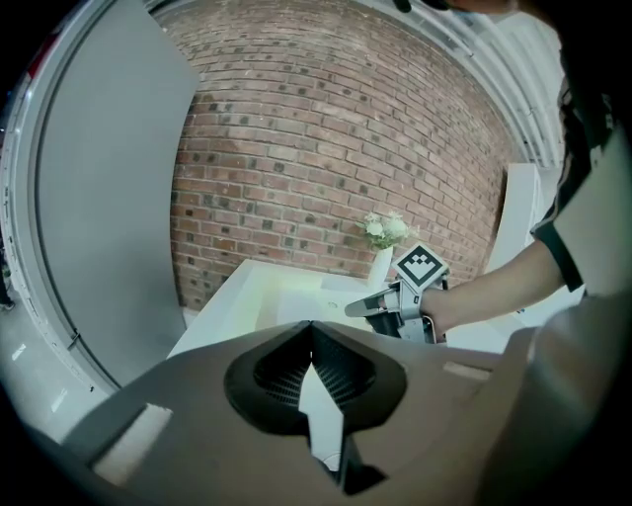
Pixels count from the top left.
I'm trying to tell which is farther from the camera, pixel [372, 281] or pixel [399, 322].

Pixel [372, 281], by depth.

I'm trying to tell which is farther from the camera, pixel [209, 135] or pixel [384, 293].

Pixel [209, 135], by depth.

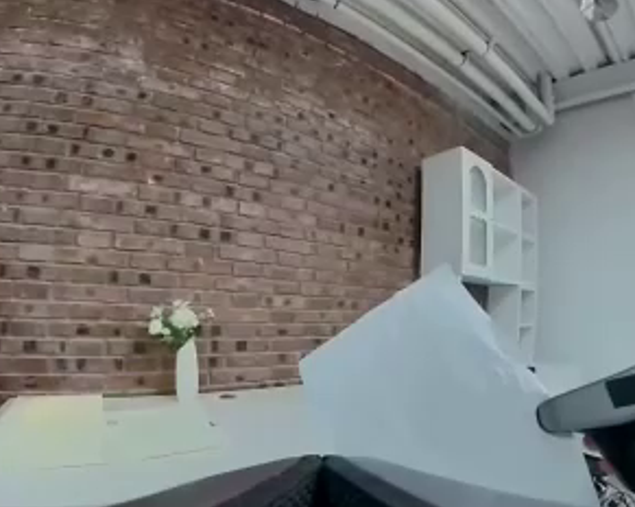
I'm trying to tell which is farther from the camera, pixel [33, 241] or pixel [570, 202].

Pixel [570, 202], by depth.

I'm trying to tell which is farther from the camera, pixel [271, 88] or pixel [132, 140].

Pixel [271, 88], by depth.

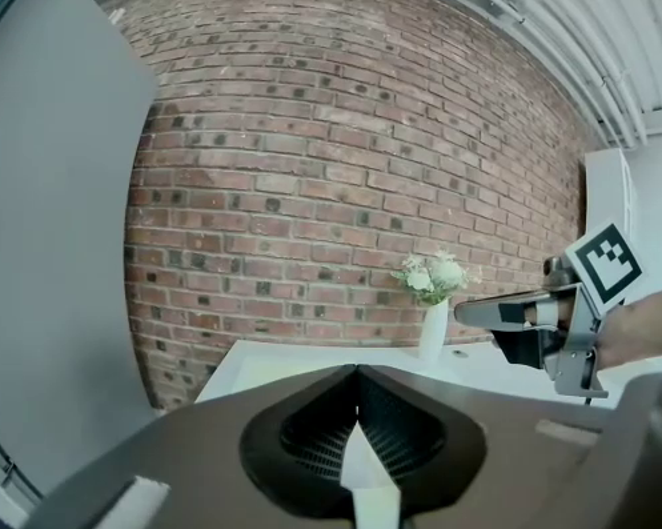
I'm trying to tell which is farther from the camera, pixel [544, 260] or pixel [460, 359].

Pixel [544, 260], by depth.

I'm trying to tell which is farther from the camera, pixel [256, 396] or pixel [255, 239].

Pixel [255, 239], by depth.

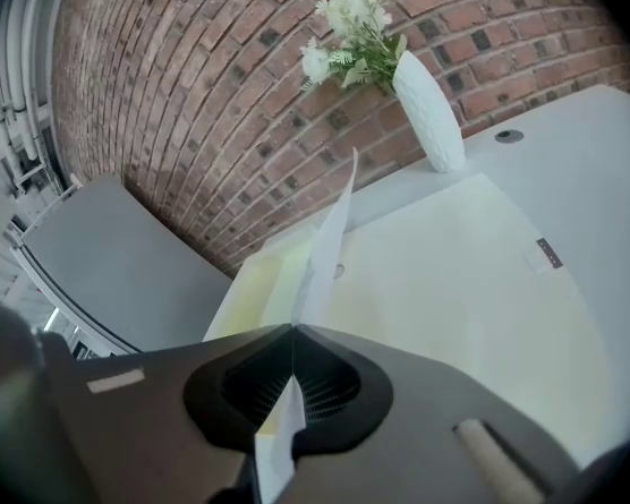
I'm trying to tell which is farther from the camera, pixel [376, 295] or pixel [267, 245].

Pixel [267, 245], by depth.

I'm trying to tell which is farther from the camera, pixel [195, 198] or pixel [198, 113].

Pixel [195, 198], by depth.

